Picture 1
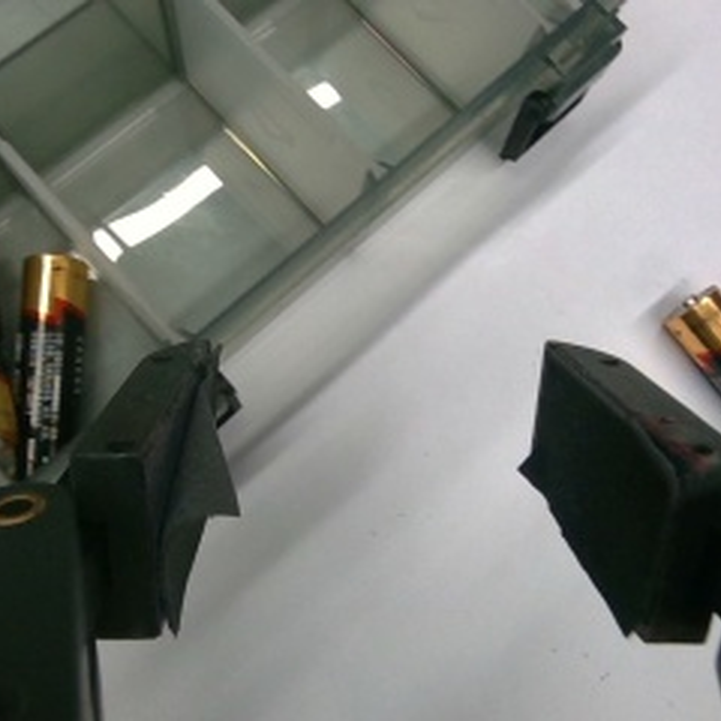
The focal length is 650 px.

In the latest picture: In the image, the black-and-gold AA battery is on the left.
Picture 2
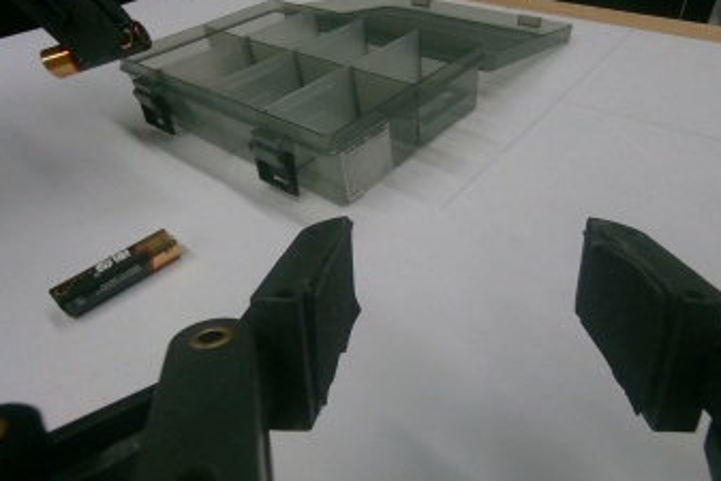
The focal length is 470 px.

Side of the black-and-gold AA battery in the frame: left.
